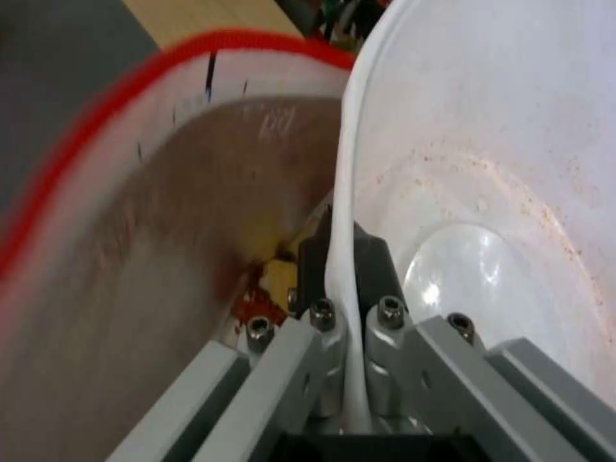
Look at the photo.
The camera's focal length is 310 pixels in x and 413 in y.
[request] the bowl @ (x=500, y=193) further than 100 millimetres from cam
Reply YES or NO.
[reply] YES
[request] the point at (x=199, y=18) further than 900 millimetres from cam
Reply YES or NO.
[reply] NO
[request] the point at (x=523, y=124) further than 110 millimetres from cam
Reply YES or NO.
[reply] YES
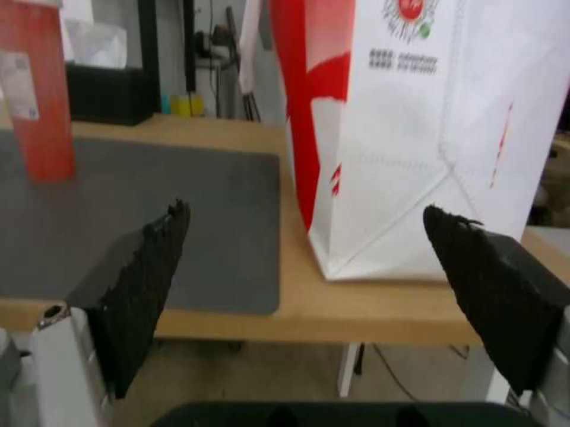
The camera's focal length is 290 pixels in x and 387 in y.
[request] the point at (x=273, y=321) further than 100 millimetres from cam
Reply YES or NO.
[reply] YES
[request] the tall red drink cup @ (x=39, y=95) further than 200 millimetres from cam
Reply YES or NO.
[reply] YES
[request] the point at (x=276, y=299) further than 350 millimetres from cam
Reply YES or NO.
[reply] NO
